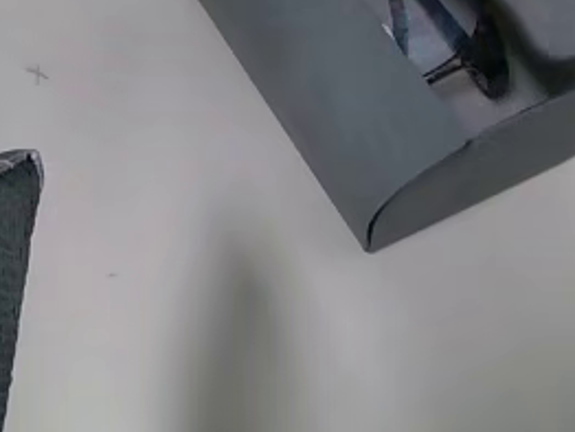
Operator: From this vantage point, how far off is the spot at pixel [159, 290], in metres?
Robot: 0.163 m.
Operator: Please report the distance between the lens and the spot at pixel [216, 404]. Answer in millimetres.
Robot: 153 mm.
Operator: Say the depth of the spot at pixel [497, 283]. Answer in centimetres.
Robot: 17.2 cm.
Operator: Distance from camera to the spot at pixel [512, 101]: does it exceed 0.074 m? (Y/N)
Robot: Y.
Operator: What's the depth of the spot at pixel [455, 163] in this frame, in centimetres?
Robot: 15.9 cm.
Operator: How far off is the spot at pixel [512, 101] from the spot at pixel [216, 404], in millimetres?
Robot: 78 mm.
